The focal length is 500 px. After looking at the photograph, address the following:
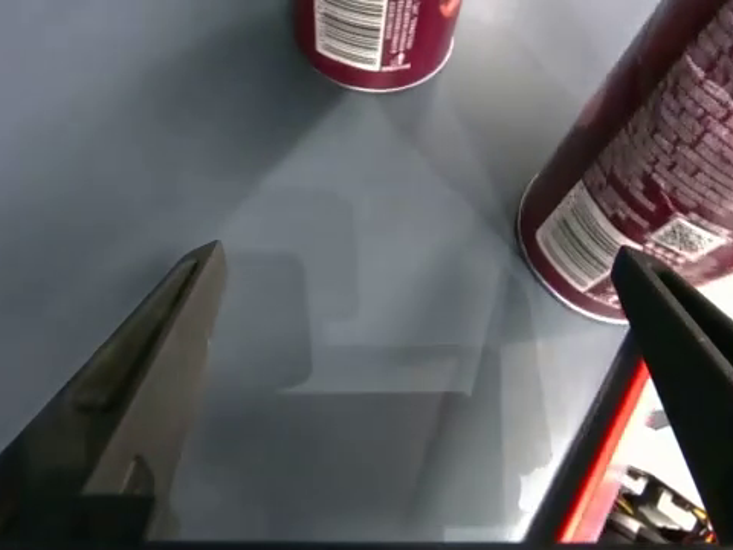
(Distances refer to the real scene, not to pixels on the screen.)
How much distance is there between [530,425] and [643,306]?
0.059m

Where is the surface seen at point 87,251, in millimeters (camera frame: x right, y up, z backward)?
(-92, 8, -168)

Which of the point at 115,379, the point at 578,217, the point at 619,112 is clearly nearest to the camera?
the point at 115,379

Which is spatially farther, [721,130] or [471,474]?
[471,474]

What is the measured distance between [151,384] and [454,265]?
0.360 feet

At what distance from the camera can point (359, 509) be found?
139 millimetres

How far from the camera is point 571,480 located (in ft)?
0.480

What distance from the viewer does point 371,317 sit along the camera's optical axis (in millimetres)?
162

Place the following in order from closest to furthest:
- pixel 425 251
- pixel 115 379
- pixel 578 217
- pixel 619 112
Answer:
pixel 115 379 < pixel 619 112 < pixel 578 217 < pixel 425 251

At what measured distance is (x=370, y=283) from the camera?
16.6 cm

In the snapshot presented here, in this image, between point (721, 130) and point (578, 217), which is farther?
point (578, 217)

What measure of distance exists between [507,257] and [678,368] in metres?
0.082

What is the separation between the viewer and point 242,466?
144 mm

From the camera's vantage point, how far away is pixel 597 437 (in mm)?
152

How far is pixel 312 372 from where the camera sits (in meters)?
0.154

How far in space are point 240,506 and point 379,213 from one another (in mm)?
102

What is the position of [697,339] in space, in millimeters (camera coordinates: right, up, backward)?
(61, -12, -89)

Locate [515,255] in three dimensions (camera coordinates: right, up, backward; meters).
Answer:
(0.052, 0.006, -0.172)

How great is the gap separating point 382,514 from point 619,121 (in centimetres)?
11.9

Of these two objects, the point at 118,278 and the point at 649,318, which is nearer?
the point at 649,318

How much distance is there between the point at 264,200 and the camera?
0.178 meters

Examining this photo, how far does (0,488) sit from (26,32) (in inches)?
7.98

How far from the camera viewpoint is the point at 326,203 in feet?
0.584
